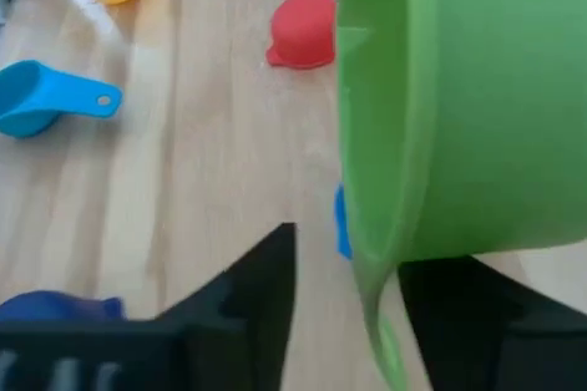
Q1. Which edge of the image, right or left, is the gripper closer to than the medium blue cup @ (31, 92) is?
(A) left
(B) right
A1. (B)

Q2. If the hand sits mid-frame, which side of it, right or left, has more room to spare because of the medium blue cup?
(A) left
(B) right
A2. (B)

